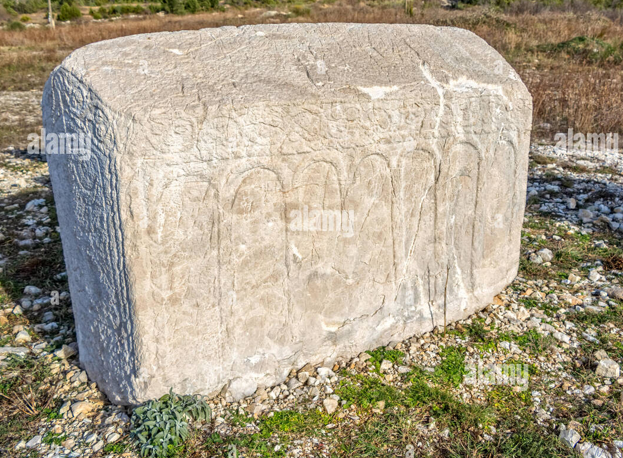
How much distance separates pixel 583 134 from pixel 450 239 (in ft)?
16.6

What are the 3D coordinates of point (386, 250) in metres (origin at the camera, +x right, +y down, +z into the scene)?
(0.39, 0.11, 3.00)

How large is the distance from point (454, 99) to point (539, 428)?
1632mm

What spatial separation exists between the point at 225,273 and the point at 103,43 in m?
1.15

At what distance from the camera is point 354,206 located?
112 inches

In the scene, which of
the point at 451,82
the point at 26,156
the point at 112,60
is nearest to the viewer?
the point at 112,60

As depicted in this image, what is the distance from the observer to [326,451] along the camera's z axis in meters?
2.44

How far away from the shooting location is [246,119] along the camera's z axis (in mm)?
2391

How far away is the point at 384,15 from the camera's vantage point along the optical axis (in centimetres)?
1808

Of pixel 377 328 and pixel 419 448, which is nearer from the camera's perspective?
pixel 419 448

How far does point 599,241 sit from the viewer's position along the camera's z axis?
455 cm

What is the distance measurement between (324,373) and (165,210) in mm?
1196

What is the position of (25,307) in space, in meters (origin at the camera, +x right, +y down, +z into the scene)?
(-1.76, 0.48, 3.58)

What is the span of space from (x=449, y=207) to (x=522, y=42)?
34.4ft

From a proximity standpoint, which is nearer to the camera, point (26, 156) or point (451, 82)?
point (451, 82)

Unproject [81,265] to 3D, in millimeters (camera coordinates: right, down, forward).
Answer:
(-1007, 160, 2550)

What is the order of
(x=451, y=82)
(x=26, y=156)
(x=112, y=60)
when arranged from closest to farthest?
(x=112, y=60) → (x=451, y=82) → (x=26, y=156)

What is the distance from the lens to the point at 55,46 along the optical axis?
48.7ft

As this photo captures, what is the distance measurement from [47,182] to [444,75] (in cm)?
454

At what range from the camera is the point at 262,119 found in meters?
2.43

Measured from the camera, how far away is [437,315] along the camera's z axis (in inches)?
131

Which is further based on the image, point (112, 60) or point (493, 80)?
point (493, 80)

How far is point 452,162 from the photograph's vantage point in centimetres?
307
